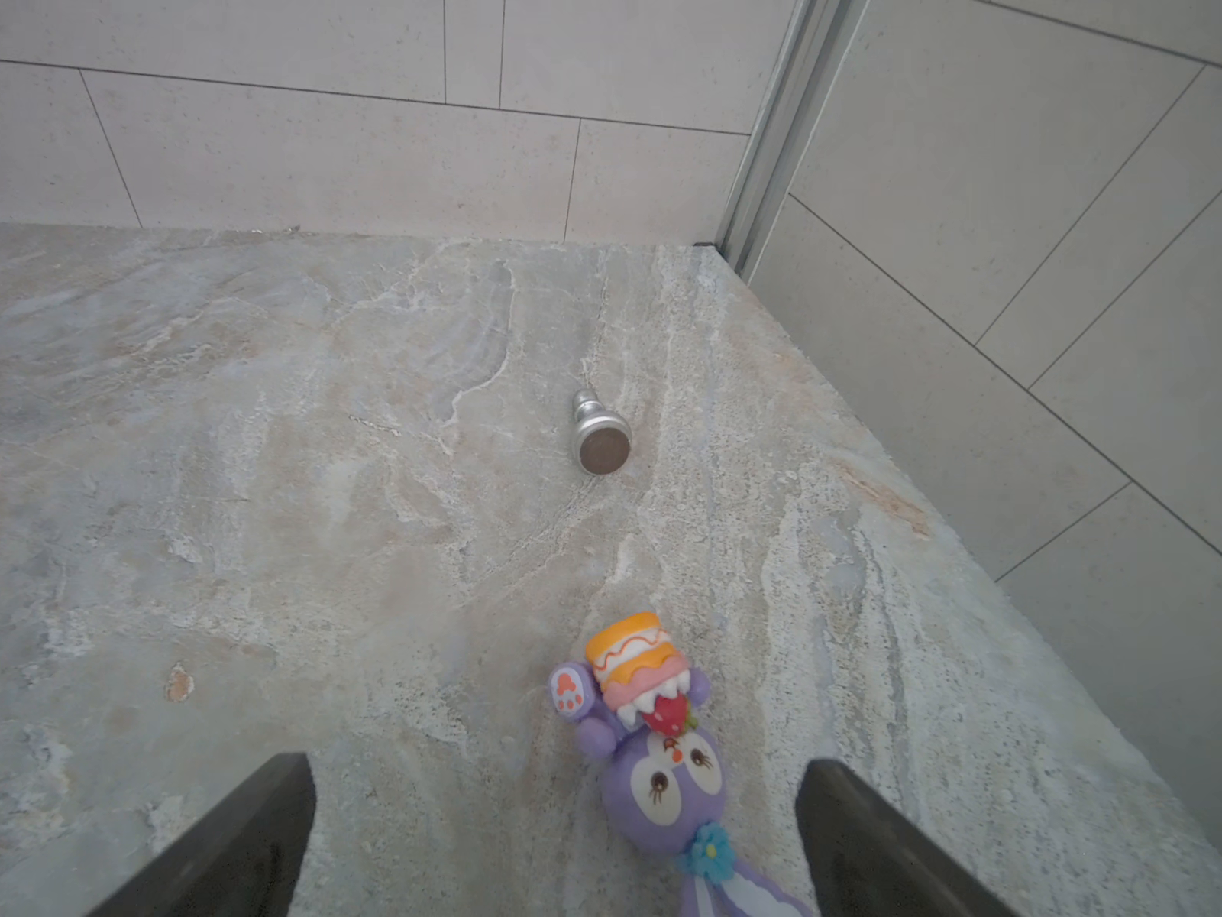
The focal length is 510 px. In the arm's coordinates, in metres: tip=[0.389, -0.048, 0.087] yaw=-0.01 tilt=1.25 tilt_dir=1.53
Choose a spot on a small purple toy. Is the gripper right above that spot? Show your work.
Small purple toy: at (664, 794)
Spot straight below the gripper: (526, 872)
Offset right in the image: about 0.035 m
Offset up in the image: about 0.012 m
Image right, in the arm's axes = (cos(yaw), sin(yaw)) = (cos(-0.01), sin(-0.01)) = (1.000, -0.010)
Image up, in the arm's axes = (-sin(yaw), cos(yaw)) = (0.010, 1.000)
Move = offset right * image right + offset up * image up = 0.035 * (1.000, -0.010) + 0.012 * (0.010, 1.000) = (0.035, 0.012) m
Target = tip + move = (0.389, -0.048) + (0.035, 0.012) = (0.424, -0.036) m
Distance to move = sqrt(0.035^2 + 0.012^2) = 0.037 m
Lined up (within 0.02 m)? 0.037 >= 0.02, so no
